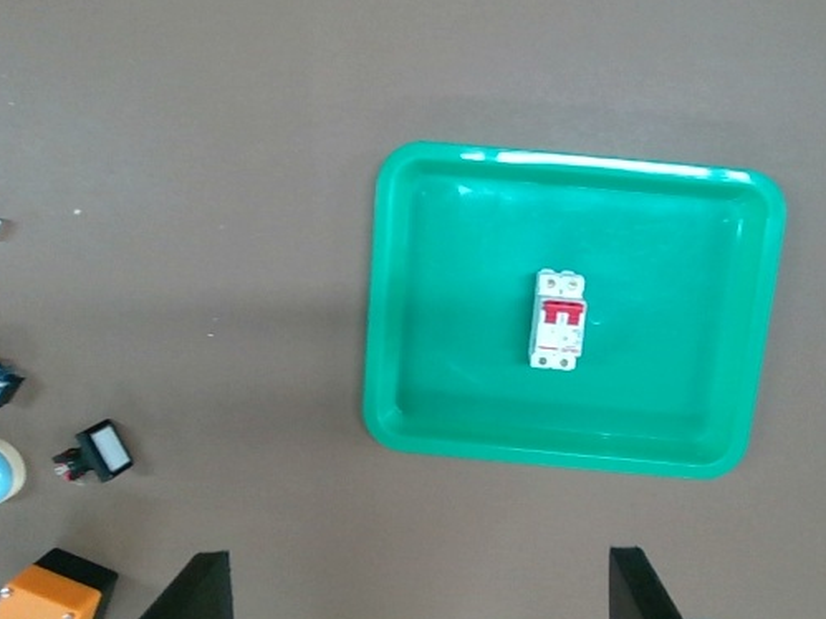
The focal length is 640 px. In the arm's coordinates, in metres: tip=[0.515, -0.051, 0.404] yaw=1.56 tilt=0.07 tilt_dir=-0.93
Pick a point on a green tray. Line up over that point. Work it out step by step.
Green tray: at (674, 245)
Where the gripper would land: (471, 321)
Gap right in the picture ≈ 0.175 m
Gap up in the picture ≈ 0.064 m
Picture right, in the arm's axes = (cos(yaw), sin(yaw)) = (cos(1.56), sin(1.56)) = (0.011, 1.000)
Picture up, in the arm's axes = (-sin(yaw), cos(yaw)) = (-1.000, 0.011)
Move = gap right * picture right + gap up * picture up = 0.175 * (0.011, 1.000) + 0.064 * (-1.000, 0.011) = (-0.062, 0.176) m
Goal = tip + move = (0.515, -0.051) + (-0.062, 0.176) = (0.453, 0.125) m
Distance to move = sqrt((-0.062)^2 + 0.176^2) = 0.187 m
Lined up before the move (within 0.02 m)? 0.187 >= 0.02, so no
